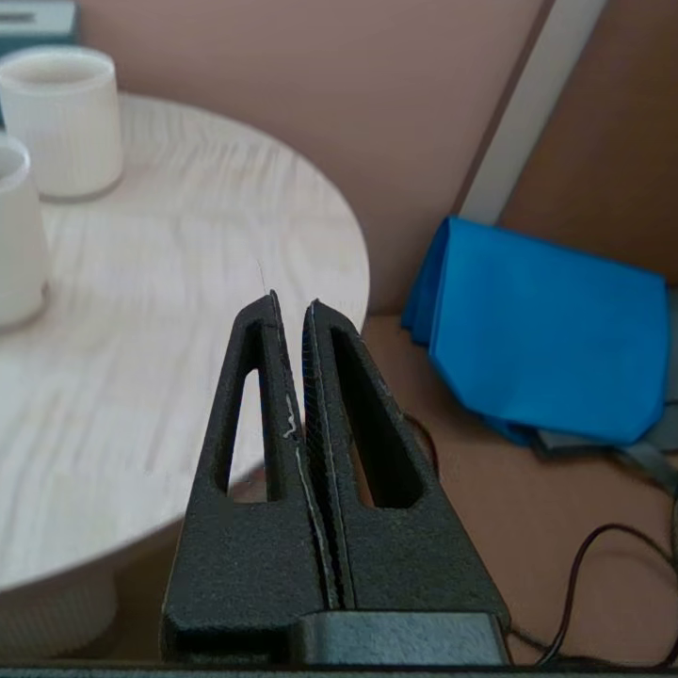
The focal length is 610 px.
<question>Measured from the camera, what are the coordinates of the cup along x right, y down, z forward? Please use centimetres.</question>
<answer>(-14.7, -18.5, 45.7)</answer>
